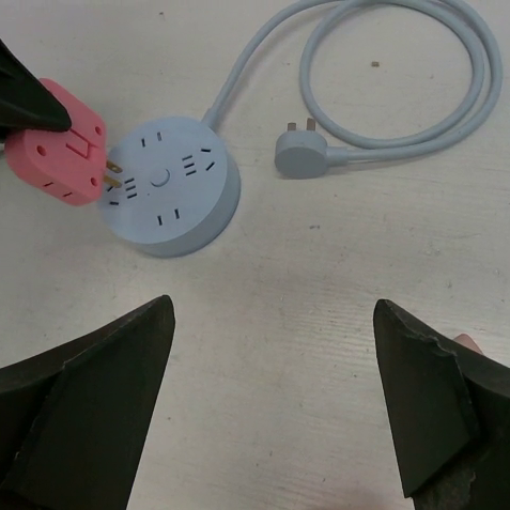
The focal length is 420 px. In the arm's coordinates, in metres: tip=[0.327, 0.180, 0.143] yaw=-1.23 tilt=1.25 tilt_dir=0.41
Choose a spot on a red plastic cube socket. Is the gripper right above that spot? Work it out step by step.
Red plastic cube socket: at (60, 163)
Where the gripper would land: (320, 356)
Gap right in the image ≈ -0.133 m
Gap up in the image ≈ 0.098 m
Image right, in the arm's axes = (cos(yaw), sin(yaw)) = (cos(-1.23), sin(-1.23)) = (0.334, -0.942)
Image up, in the arm's axes = (-sin(yaw), cos(yaw)) = (0.942, 0.334)
Move = gap right × image right + gap up × image up = -0.133 × (0.334, -0.942) + 0.098 × (0.942, 0.334) = (0.048, 0.158) m
Target = tip + move = (0.327, 0.180) + (0.048, 0.158) = (0.375, 0.338) m
Distance to move = √(0.048² + 0.158²) = 0.165 m
Lined up (within 0.02 m)? 0.165 ≥ 0.02, so no
